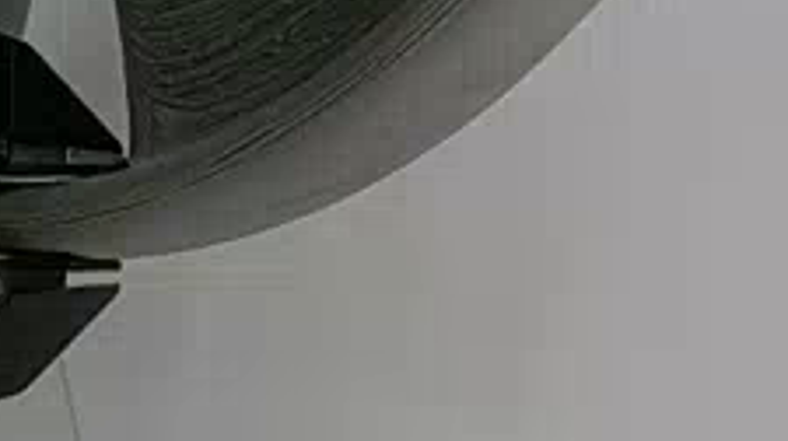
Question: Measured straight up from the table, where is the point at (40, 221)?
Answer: About 20.9 centimeters

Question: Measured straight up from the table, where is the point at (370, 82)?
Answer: About 21.1 centimeters

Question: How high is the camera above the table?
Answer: About 31.0 centimeters

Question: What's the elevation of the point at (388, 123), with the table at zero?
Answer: About 20.6 centimeters

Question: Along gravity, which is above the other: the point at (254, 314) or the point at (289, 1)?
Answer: The point at (289, 1)

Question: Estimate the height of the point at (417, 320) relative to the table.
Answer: About 0.0 centimeters

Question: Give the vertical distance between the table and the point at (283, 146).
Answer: About 20.9 centimeters

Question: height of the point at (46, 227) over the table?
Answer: About 20.9 centimeters

